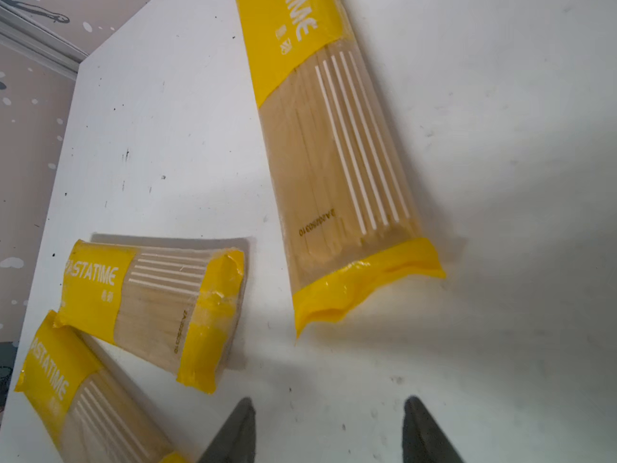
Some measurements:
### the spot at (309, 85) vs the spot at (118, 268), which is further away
The spot at (118, 268).

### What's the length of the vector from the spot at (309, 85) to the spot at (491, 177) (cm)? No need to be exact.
~12 centimeters.

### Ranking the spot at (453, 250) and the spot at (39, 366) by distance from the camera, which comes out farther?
The spot at (39, 366).

